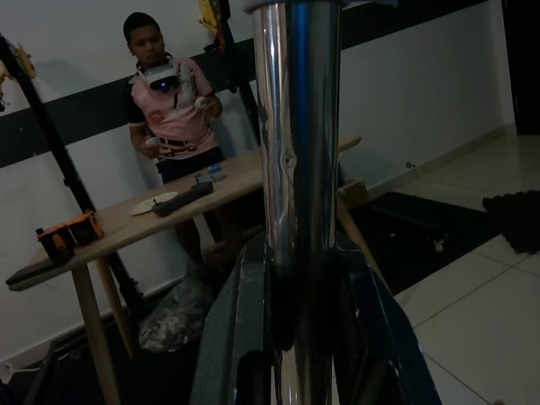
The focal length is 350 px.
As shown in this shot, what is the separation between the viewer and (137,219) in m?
1.062

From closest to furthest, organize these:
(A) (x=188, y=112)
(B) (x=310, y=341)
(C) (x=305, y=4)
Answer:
(C) (x=305, y=4) → (B) (x=310, y=341) → (A) (x=188, y=112)

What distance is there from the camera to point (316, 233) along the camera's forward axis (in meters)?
0.078

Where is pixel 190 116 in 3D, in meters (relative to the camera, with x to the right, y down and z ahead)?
(-0.371, -0.400, 1.632)

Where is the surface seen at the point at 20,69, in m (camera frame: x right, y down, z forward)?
(-0.959, -0.510, 1.339)

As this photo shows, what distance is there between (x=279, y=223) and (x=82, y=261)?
3.135 feet

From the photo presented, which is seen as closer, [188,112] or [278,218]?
[278,218]

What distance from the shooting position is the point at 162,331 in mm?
1476

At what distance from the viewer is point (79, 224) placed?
934 millimetres

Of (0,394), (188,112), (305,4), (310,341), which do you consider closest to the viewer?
(305,4)

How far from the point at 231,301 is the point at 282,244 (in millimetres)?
17

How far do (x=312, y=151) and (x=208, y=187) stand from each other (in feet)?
3.229

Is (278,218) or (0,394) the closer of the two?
(278,218)

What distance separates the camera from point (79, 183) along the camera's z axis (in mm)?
1500

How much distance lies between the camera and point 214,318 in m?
0.074

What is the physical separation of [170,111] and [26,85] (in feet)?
1.826

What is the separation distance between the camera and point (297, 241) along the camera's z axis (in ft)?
0.258

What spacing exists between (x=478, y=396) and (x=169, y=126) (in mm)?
1513

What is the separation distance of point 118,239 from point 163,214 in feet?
0.440

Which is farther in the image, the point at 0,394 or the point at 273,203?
the point at 0,394

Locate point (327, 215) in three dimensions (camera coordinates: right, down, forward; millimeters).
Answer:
(13, 3, 78)

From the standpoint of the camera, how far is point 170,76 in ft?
5.029

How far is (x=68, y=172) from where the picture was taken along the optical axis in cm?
147.1
